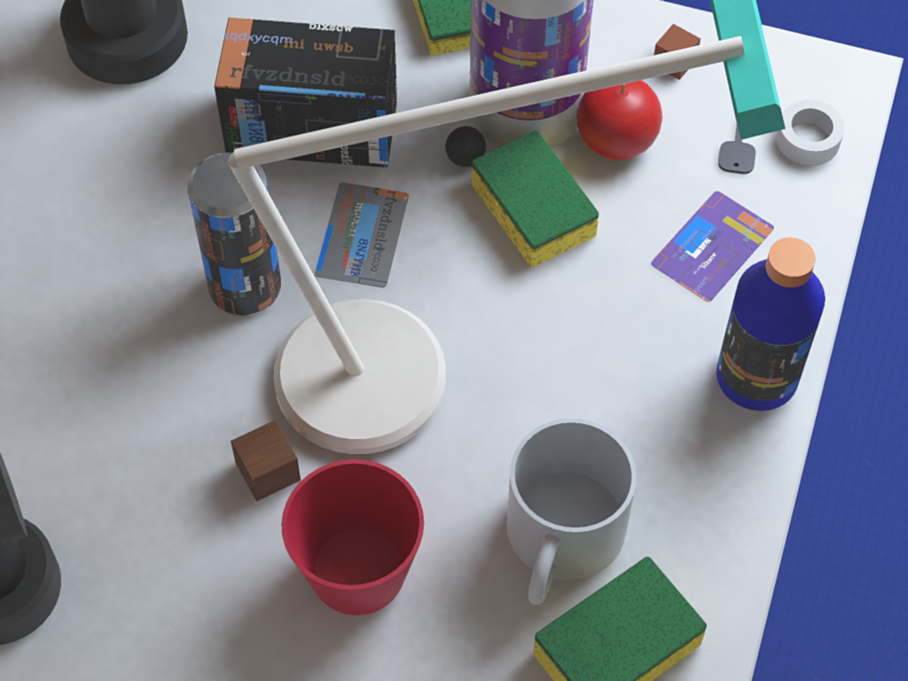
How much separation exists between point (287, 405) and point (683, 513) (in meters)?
0.282

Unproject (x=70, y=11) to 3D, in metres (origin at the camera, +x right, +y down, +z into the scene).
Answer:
(-0.299, -0.256, 1.433)

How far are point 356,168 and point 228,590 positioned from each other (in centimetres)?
35.3

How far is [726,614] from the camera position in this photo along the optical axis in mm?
1217

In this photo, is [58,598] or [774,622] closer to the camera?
[58,598]

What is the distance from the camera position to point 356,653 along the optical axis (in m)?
1.202

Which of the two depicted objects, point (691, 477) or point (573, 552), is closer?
point (573, 552)

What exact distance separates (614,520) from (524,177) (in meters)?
0.305

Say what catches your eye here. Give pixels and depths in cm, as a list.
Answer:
- ball (465,145): 137.6 cm
- card (362,235): 136.8 cm

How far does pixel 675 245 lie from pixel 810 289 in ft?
0.612

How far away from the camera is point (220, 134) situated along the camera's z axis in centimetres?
141.6

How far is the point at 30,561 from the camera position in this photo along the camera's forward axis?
1197 millimetres

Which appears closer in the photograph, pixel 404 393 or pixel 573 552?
pixel 573 552

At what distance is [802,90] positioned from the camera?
1439mm

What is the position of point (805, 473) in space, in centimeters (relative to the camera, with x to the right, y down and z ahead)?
(38.6, 14.7, 202.1)

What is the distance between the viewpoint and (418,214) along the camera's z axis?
4.525ft

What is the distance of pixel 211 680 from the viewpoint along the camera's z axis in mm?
1193

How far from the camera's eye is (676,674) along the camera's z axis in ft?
3.923
